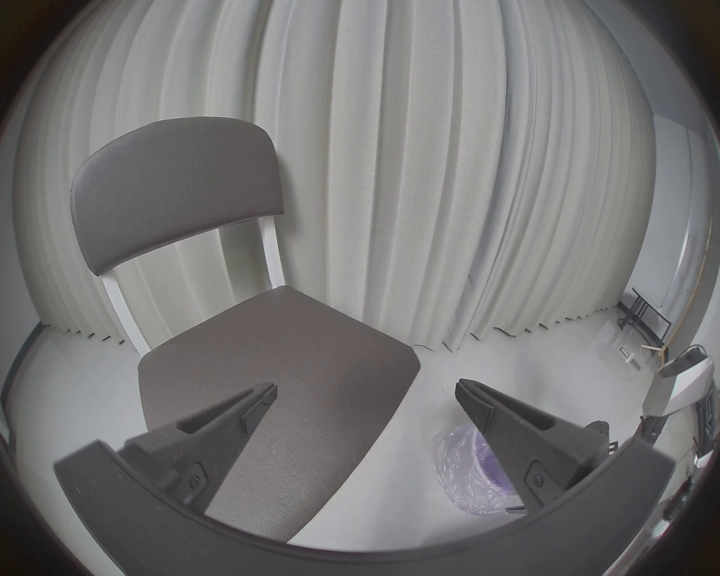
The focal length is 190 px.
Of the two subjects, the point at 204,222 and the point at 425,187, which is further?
the point at 425,187

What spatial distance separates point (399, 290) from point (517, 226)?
0.570m

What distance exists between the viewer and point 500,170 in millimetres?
469

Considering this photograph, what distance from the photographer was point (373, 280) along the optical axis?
65.5 cm

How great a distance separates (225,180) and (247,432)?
38.4 centimetres

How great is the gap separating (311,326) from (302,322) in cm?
2.0

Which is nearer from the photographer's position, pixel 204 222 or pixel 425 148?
pixel 204 222

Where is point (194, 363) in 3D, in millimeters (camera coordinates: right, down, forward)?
(-260, 115, 231)

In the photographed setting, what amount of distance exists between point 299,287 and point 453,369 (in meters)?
0.735

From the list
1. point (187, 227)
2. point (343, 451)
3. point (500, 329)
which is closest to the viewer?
point (343, 451)

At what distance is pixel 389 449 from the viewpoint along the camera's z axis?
1.635ft

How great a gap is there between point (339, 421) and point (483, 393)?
19.0cm

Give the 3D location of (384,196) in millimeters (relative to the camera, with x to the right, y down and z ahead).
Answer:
(66, -261, 509)

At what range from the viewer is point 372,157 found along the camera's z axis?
41.8 cm

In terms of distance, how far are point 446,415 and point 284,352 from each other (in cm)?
64.9

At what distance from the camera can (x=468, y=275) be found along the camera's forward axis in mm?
653

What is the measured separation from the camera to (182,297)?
53.5 cm

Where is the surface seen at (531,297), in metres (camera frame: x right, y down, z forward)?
(0.894, 0.040, 0.809)

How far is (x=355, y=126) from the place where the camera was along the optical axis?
15.78 inches

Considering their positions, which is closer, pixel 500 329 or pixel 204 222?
pixel 204 222

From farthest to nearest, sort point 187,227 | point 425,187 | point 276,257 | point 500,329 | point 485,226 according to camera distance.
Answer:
point 500,329 → point 485,226 → point 425,187 → point 276,257 → point 187,227

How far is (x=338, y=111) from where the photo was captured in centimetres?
40.4

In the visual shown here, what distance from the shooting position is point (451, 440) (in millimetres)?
349
